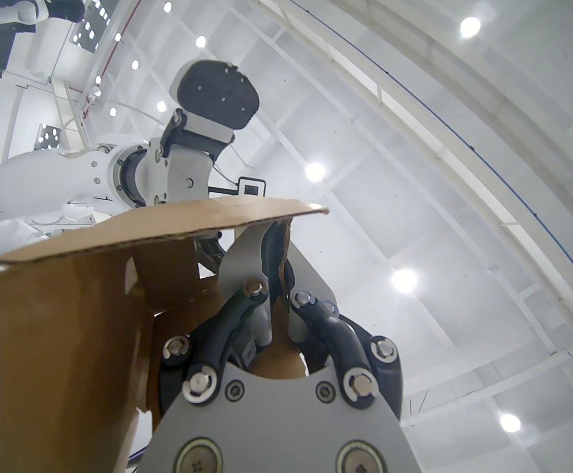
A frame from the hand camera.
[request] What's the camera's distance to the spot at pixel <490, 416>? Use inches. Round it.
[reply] Somewhere near 226 in.
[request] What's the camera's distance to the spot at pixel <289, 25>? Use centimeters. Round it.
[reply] Around 629 cm.
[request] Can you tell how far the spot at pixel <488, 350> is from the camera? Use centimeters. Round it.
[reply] 582 cm.
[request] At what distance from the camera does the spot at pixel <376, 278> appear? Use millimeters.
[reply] 7363 mm.
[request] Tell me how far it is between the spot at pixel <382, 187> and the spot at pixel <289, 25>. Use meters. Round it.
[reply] About 5.89 m.
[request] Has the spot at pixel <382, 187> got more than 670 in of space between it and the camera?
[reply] No.
